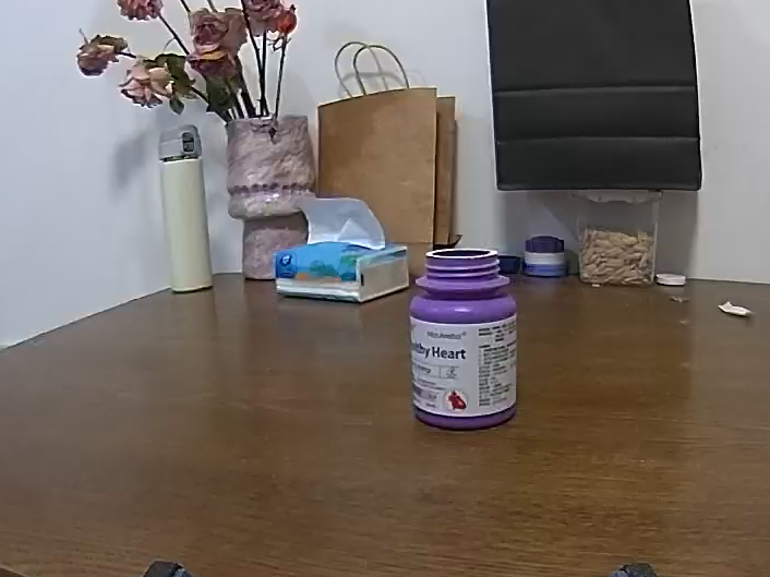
> Reading this image like a line of Arabic text, which would you reach first, the purple bottle at column 464, row 339 or the cream flask?
The purple bottle.
> If the cream flask is towed to the left on screen, is it being pulled toward the purple bottle at column 464, row 339?
No.
> Measuring in pixels up from the bottom edge of the photo, is the purple bottle at column 464, row 339 at a lesser height than the cream flask?
Yes.
